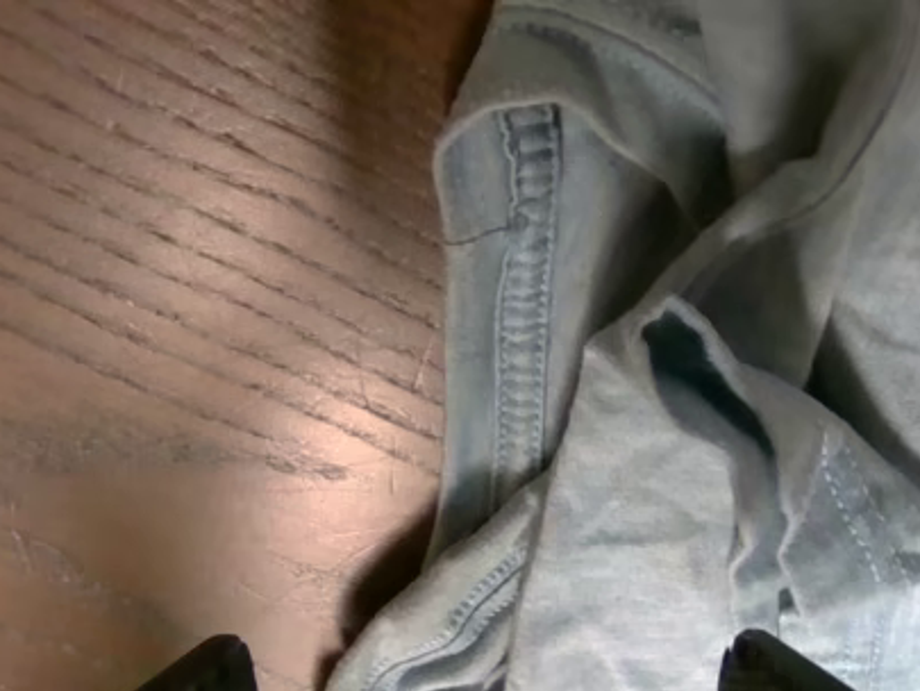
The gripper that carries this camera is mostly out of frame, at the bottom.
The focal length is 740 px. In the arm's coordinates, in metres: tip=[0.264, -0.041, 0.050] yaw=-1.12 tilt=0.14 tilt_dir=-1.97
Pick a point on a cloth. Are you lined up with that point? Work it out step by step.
Cloth: at (830, 282)
Spot straight below the gripper: (459, 421)
Offset right in the picture: about 0.065 m
Offset up in the picture: about 0.031 m
Picture right, in the arm's axes = (cos(yaw), sin(yaw)) = (cos(-1.12), sin(-1.12)) = (0.436, -0.900)
Picture up, in the arm's axes = (-sin(yaw), cos(yaw)) = (0.900, 0.436)
Move = offset right * picture right + offset up * picture up = 0.065 * (0.436, -0.900) + 0.031 * (0.900, 0.436) = (0.056, -0.045) m
Goal = tip + move = (0.264, -0.041) + (0.056, -0.045) = (0.320, -0.086) m
Length of the move = sqrt(0.056^2 + (-0.045)^2) = 0.072 m
Lined up (within 0.02 m)? 0.072 >= 0.02, so no
